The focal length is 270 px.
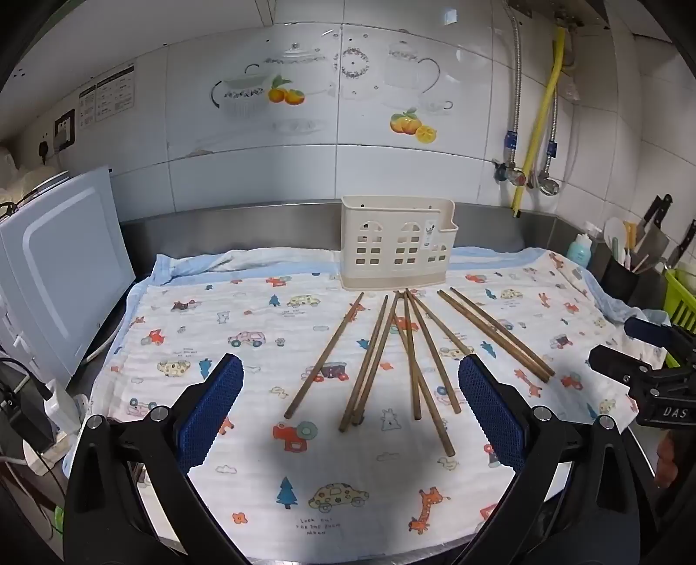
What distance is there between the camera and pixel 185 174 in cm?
41.5

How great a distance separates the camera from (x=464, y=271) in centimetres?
51.6

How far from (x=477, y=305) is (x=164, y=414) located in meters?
0.452

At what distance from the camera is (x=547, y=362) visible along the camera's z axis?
0.306 m

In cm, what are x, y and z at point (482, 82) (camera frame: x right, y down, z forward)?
(28.3, -42.7, 40.5)

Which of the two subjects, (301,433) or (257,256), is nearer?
(301,433)

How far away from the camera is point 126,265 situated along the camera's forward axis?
387mm

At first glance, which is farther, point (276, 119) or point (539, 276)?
point (539, 276)

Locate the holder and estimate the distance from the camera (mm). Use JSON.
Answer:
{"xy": [396, 244], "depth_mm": 408}

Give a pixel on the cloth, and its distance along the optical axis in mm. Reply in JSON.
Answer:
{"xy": [261, 313], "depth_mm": 381}

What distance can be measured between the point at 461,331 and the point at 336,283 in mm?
219

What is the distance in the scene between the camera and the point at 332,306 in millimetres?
406

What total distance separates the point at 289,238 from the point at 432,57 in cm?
47.1

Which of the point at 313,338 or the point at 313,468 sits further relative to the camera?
the point at 313,338

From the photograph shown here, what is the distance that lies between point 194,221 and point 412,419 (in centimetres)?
48.9

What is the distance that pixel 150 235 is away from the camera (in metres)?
0.432

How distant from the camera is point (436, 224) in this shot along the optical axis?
15.76 inches

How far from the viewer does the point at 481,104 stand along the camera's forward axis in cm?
43.5

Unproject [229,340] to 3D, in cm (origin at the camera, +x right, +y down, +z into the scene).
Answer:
(-16.4, 8.0, 32.9)
